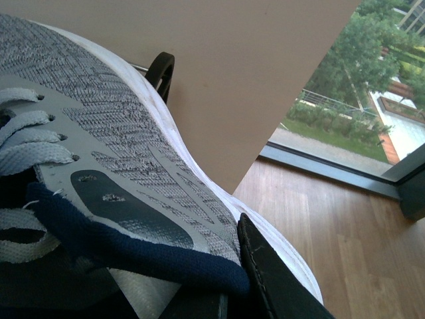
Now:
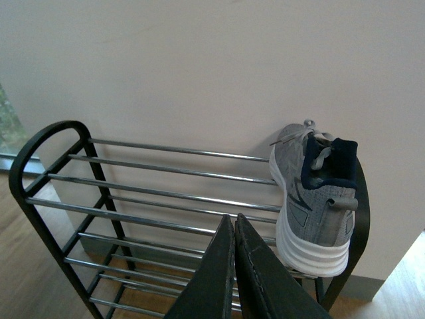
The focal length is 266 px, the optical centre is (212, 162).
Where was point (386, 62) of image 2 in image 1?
[288, 14]
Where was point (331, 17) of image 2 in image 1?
out of view
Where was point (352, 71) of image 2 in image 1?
[258, 13]
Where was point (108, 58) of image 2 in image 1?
out of view
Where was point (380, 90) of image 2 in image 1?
[278, 41]
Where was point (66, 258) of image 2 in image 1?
out of view
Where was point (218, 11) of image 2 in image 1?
out of view
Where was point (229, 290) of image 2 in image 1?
on the gripper
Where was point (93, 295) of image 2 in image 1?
out of view
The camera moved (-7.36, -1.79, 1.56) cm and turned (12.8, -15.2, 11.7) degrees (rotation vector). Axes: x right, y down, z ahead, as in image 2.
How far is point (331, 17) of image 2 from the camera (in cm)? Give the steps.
Same point in image 1: out of view, so can't triangulate
Depth: about 35.8 cm
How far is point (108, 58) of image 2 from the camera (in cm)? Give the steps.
Same point in image 1: out of view, so can't triangulate
Depth: about 44.9 cm
